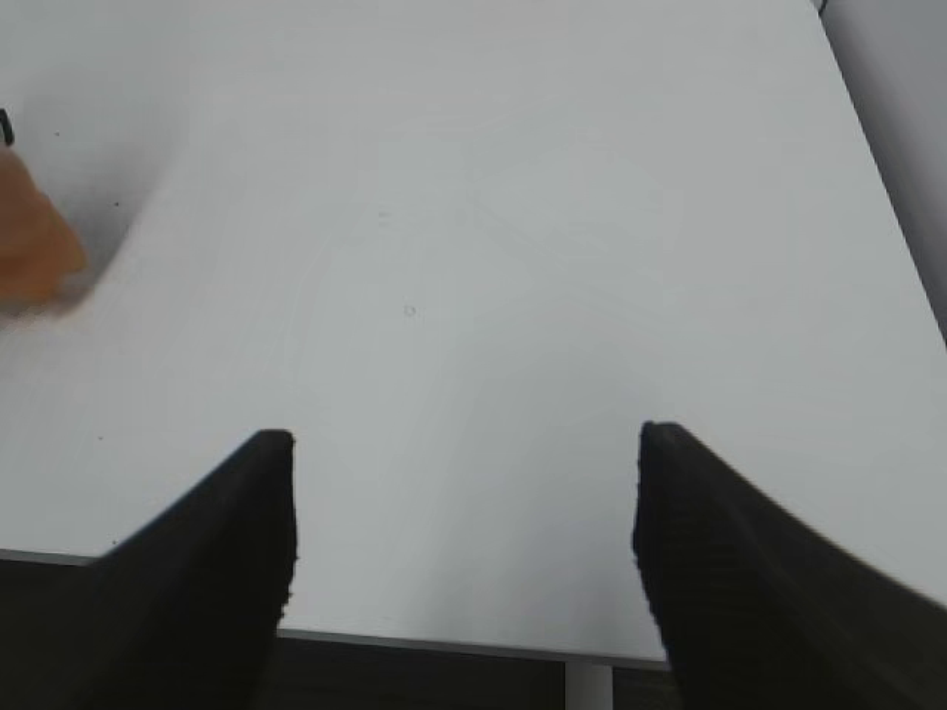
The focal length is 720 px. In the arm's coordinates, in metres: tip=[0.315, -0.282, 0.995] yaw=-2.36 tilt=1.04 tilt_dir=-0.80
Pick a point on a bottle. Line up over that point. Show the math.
Bottle: pixel (33, 244)
Spot straight below the gripper: (450, 699)
Error right in the image ≈ -0.214 m
Error up in the image ≈ 0.205 m
Image right, in the arm's axes = (cos(yaw), sin(yaw)) = (cos(-2.36), sin(-2.36)) = (-0.710, -0.704)
Image up, in the arm's axes = (-sin(yaw), cos(yaw)) = (0.704, -0.710)
Move = error right × image right + error up × image up = -0.214 × (-0.710, -0.704) + 0.205 × (0.704, -0.710) = (0.296, 0.005) m
New position = tip + move = (0.315, -0.282) + (0.296, 0.005) = (0.611, -0.277) m
Length of the move = √(0.296² + 0.005²) = 0.296 m
Already lined up (within 0.02 m)? 0.296 ≥ 0.02, so no
